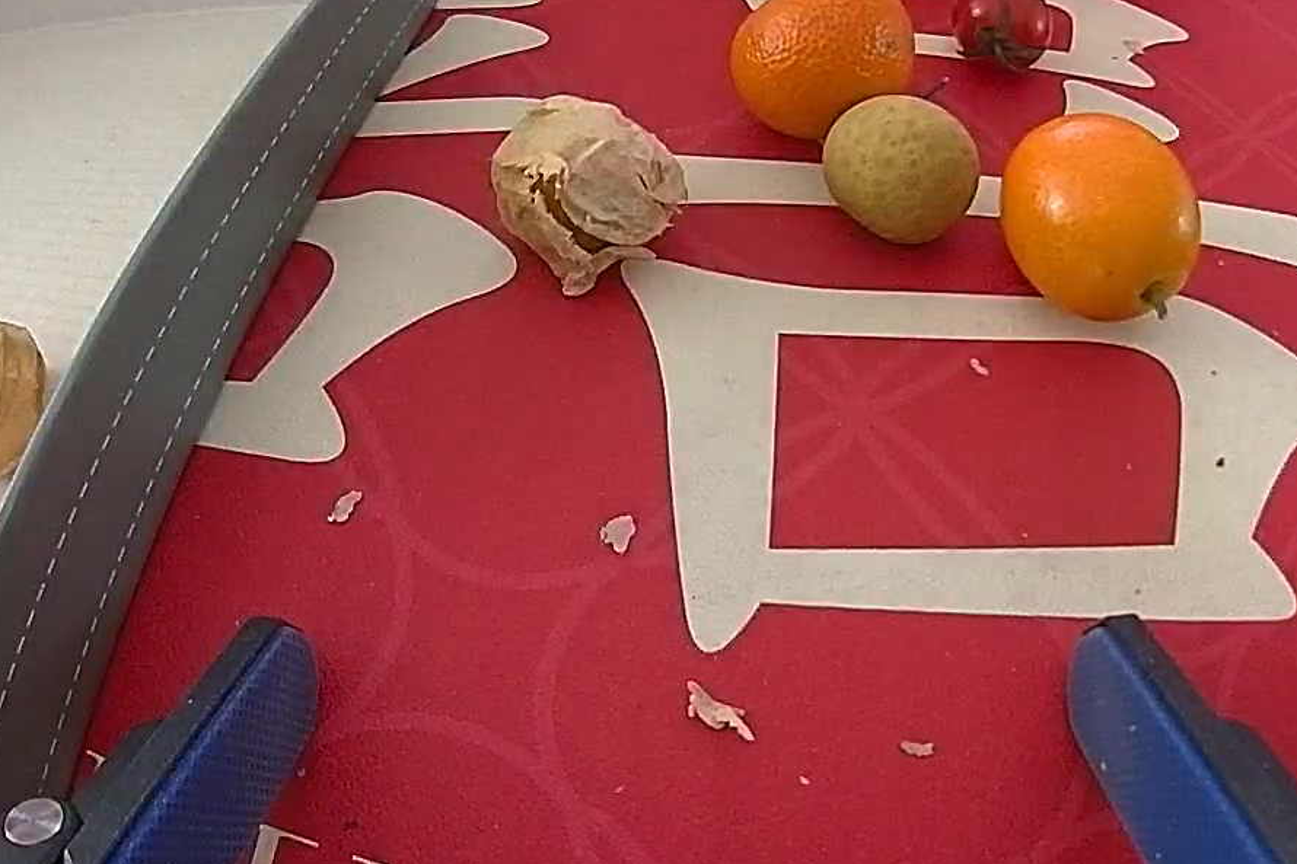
- Say right or left: which way should the cherry tomato at column 1001, row 22 move to be centred horizontally in this photo?
= left
- With the gripper fingers opening to 10 millimeters, is the papery husked fruit at column 586, row 190 too wide to fit between them? (yes/no)
= Yes.
- Looking at this image, is the grey-rimmed white tray at column 233, row 241 placed to the right or the left of the papery husked fruit at column 586, row 190?
= left
